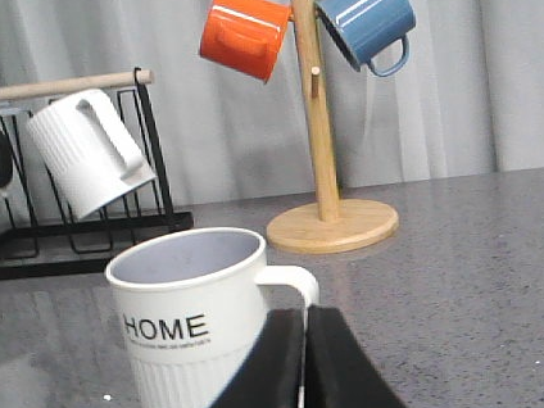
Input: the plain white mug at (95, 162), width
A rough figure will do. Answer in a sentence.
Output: Width-wise, the plain white mug at (95, 162) comes in at 8 centimeters.
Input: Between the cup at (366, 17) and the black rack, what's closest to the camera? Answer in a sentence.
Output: Looking at the cup at (366, 17) and the black rack, what sits nearer the lens is the cup.
